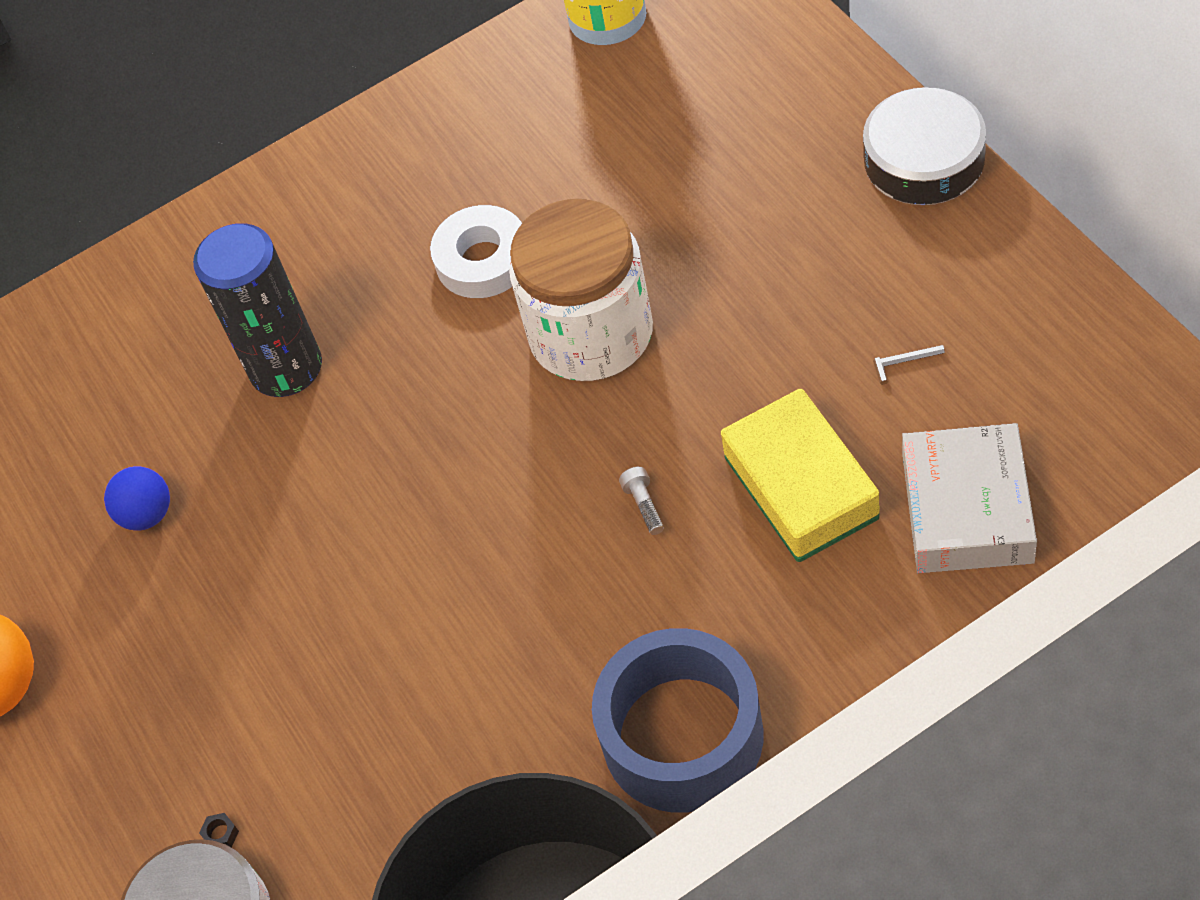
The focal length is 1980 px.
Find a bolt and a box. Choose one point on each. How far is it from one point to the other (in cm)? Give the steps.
Bolt: at (637, 487), depth ≈ 128.1 cm
Box: at (968, 498), depth ≈ 122.6 cm
Gap in the image plane ≈ 20.4 cm
Depth gap = 128.1 - 122.6 = 5.5 cm
Straight-line distance = √(gap in the image plane² + depth gap²) = √(20.4² + 5.5²) = 21.1 cm
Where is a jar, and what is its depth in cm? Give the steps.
Pixel: (580, 289)
Edges: (559, 201), (603, 377)
Size in pixels = √((603 - 559)² + (377 - 201)²) = 181 px
True size ≈ 12.3 cm
Distance from the camera = focal length × true size / size in pixels = 1980 × 12.3 / 181 = 134.6 cm
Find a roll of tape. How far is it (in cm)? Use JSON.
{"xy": [467, 235], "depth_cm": 141.4}
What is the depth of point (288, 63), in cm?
277.6
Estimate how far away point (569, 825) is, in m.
1.146
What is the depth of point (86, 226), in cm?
266.5
